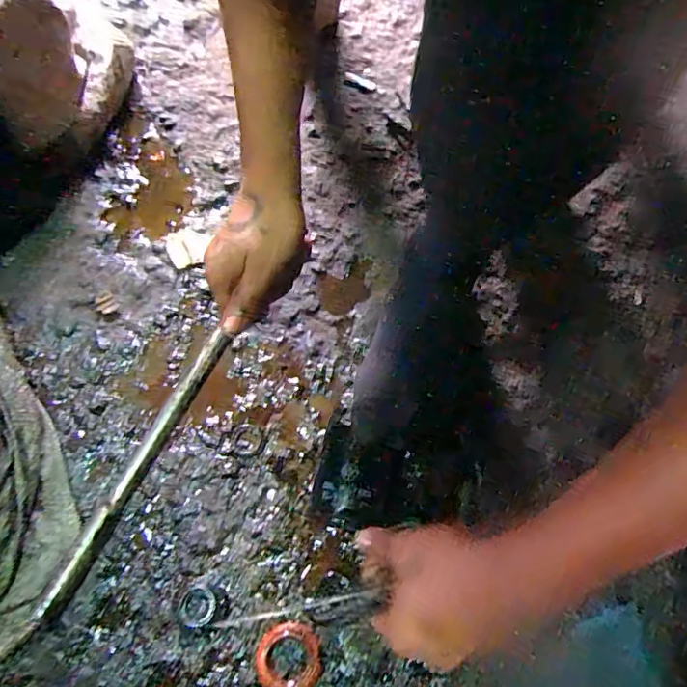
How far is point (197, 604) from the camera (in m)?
0.462
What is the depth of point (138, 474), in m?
0.361
